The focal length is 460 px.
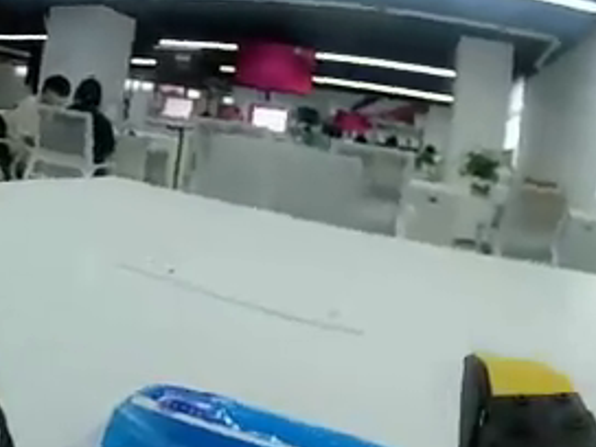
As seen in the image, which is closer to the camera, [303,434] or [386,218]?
[303,434]

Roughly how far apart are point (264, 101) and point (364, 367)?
3.377 metres

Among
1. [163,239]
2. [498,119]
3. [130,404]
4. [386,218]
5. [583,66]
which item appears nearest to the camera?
[130,404]

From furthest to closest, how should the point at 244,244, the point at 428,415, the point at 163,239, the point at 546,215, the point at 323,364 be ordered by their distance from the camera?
the point at 546,215 → the point at 244,244 → the point at 163,239 → the point at 323,364 → the point at 428,415

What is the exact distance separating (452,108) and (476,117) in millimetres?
327

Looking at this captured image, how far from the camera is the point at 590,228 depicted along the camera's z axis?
2.746m

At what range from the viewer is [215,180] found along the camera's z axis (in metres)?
1.418

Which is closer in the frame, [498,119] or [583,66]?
[583,66]

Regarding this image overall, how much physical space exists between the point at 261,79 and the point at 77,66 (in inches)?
82.97

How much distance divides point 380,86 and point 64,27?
3473mm

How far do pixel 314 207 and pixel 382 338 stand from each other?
3.209 ft

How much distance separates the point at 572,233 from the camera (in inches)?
110.12

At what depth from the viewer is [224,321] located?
442 millimetres

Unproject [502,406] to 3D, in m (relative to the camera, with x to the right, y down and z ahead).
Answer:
(0.043, 0.037, 0.083)

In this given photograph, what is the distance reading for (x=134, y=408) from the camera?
0.618 ft

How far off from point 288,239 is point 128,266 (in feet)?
1.207

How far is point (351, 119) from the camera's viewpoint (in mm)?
5067

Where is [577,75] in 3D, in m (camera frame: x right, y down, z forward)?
(3.248, -1.462, 4.394)

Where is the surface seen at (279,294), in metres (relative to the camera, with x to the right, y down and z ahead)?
(-0.020, 0.084, 0.548)

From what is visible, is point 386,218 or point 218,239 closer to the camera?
point 218,239

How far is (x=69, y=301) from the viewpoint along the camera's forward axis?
0.395 m

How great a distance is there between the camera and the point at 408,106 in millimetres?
5092

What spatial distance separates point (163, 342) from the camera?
36.7 centimetres
